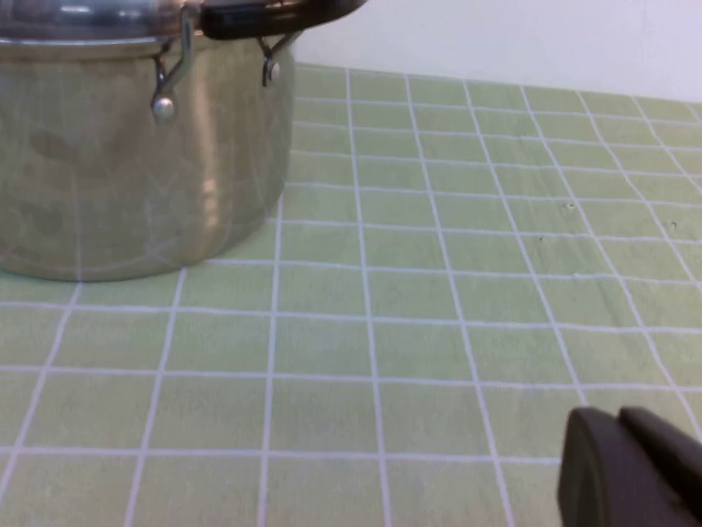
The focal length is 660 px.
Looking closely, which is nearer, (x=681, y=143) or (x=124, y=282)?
(x=124, y=282)

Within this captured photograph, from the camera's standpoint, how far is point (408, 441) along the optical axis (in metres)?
0.28

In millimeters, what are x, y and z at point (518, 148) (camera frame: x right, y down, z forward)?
(119, -91, 472)

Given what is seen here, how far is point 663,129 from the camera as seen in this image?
516mm

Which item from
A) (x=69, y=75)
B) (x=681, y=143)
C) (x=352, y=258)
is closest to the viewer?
(x=69, y=75)

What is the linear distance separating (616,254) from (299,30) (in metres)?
0.25

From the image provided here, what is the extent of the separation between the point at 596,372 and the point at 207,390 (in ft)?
0.60

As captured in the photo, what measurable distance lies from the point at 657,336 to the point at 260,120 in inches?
8.96

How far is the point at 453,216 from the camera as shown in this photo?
40.2 cm

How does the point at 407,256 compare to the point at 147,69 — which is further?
the point at 407,256

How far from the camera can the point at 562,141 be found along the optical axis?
48.6 cm

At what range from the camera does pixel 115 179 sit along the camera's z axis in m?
0.29

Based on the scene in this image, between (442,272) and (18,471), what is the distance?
0.723 ft

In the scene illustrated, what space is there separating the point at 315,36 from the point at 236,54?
0.851 ft

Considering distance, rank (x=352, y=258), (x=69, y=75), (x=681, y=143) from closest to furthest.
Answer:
(x=69, y=75) → (x=352, y=258) → (x=681, y=143)

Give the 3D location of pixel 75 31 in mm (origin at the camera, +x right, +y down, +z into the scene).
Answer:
(-98, -88, 239)

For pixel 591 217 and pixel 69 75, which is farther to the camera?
pixel 591 217

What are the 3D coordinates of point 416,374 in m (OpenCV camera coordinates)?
(0.031, 0.045, 0.306)

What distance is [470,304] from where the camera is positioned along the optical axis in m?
0.35

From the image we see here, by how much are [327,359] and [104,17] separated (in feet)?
0.54

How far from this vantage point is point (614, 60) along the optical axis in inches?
20.90

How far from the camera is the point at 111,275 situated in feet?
1.06

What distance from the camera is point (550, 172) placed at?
45.2 centimetres
